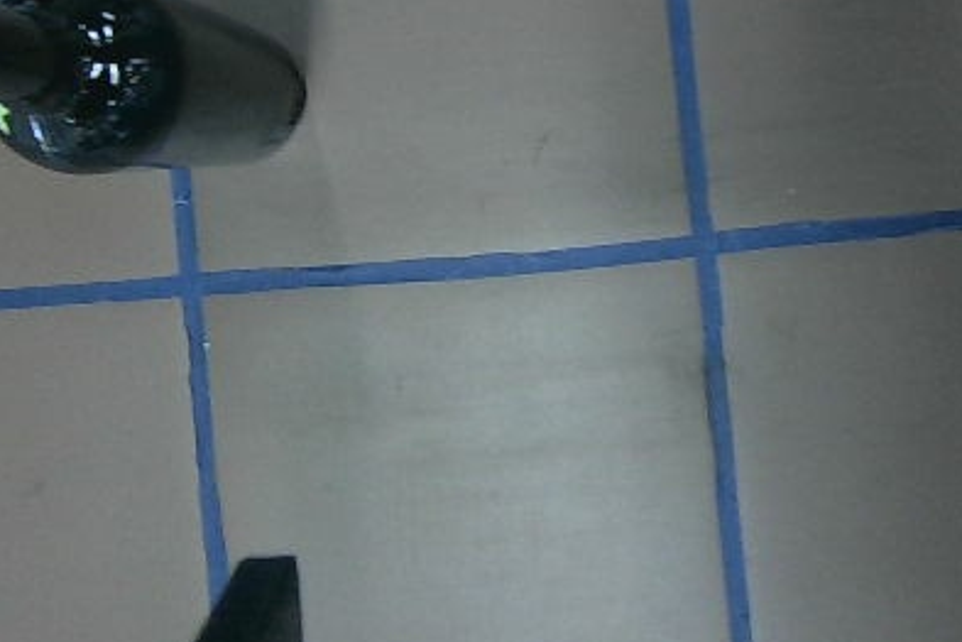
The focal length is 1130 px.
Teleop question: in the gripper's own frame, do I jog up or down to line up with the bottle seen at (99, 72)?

up

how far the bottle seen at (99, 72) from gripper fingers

264mm

